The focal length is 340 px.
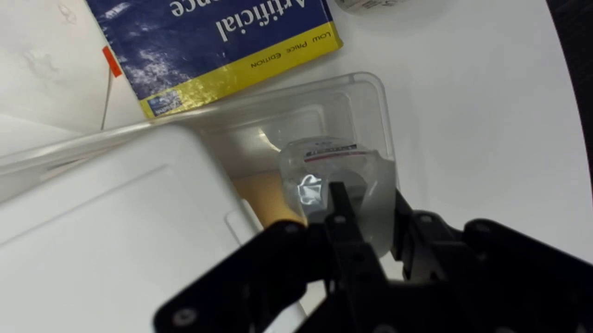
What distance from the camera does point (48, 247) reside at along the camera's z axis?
0.223 m

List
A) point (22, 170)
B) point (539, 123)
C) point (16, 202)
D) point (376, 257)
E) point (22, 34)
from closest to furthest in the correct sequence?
point (376, 257) → point (16, 202) → point (22, 34) → point (22, 170) → point (539, 123)

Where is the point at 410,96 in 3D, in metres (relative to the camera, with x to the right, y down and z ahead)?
(0.123, -0.079, 0.377)

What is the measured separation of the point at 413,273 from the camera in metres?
0.119

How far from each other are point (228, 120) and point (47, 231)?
0.172 m

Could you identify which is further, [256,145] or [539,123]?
[539,123]

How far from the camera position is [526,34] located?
1.256ft

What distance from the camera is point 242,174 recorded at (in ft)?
1.171

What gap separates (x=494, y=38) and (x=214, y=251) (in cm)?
36.9

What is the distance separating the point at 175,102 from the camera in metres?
0.294

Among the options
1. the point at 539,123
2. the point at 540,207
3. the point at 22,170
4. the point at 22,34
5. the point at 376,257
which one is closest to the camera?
the point at 376,257

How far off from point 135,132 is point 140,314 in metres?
0.172

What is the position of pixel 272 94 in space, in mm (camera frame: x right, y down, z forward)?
(-27, -74, 342)

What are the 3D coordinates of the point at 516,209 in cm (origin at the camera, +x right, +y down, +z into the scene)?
(27.8, 5.4, 43.5)

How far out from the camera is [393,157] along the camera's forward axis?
1.278 feet

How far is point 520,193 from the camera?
16.96 inches

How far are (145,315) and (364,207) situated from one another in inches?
7.45

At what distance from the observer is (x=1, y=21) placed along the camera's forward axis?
0.294 m

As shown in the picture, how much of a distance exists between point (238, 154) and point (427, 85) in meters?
0.220

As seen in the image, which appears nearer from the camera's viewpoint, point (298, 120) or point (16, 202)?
point (16, 202)

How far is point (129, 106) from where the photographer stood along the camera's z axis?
12.85 inches

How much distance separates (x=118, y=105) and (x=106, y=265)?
0.162 m

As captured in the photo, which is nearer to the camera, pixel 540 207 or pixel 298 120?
pixel 298 120
